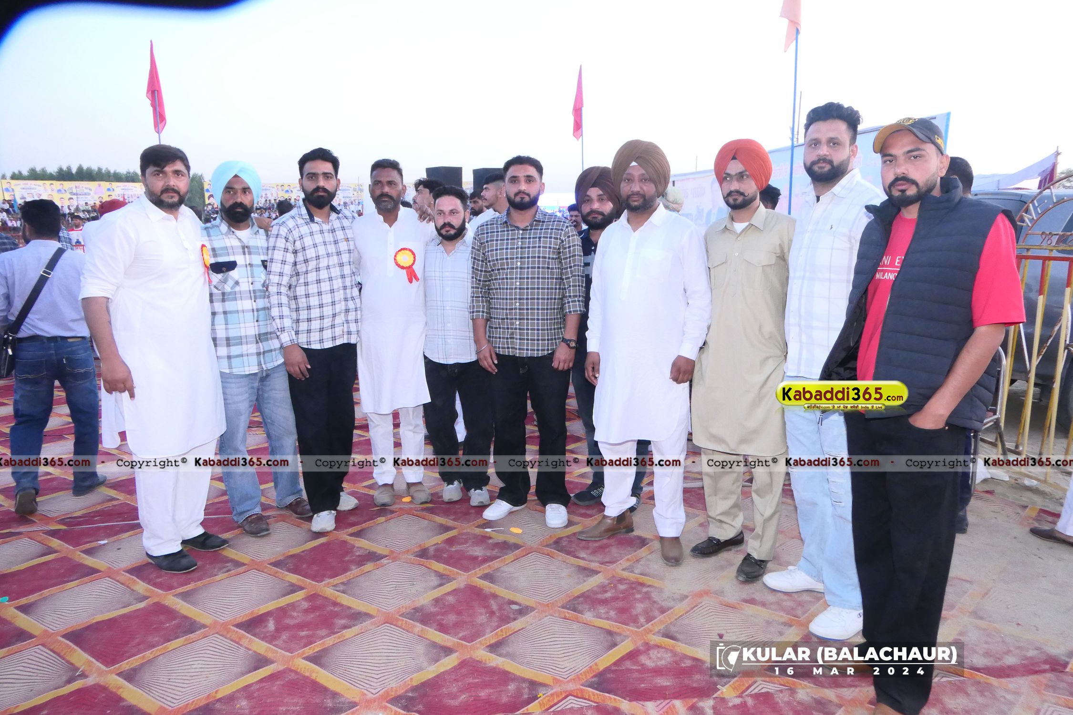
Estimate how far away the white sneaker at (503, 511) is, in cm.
355.7
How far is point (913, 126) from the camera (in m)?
1.87
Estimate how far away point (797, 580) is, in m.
2.75
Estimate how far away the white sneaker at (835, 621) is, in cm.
251.3
